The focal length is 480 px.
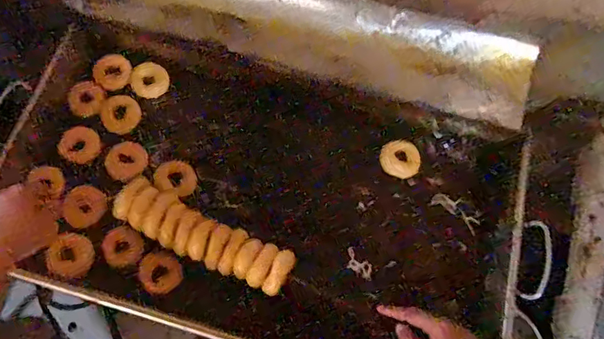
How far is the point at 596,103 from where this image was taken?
90.0cm

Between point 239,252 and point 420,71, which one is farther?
point 420,71

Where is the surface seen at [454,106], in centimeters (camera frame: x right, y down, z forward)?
(27.0, -11.2, 88.9)

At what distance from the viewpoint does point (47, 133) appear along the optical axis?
85.1 cm

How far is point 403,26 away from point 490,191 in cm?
32.8

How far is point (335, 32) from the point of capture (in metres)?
0.897

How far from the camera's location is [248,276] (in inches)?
28.50

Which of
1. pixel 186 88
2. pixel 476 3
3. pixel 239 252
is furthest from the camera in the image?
pixel 186 88

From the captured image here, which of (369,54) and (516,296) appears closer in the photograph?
(516,296)

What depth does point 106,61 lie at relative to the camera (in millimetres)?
903

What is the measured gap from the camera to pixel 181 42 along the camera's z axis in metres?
0.917

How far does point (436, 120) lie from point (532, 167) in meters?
0.176

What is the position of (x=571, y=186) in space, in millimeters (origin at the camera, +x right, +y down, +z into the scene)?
(437, 28, 829)

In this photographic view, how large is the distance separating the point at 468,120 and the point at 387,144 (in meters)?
0.148

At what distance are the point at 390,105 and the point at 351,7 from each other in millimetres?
192

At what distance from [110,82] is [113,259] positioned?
34.4cm

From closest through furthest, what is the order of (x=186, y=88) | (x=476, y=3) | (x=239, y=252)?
(x=239, y=252)
(x=476, y=3)
(x=186, y=88)

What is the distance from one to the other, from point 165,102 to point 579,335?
0.820m

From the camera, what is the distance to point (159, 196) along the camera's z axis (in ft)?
2.517

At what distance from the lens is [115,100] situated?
0.910 m

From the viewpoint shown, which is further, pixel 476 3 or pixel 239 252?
pixel 476 3

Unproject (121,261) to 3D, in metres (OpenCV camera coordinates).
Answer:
(-0.311, 0.158, 0.801)

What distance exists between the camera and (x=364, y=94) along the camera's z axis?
93.3 cm
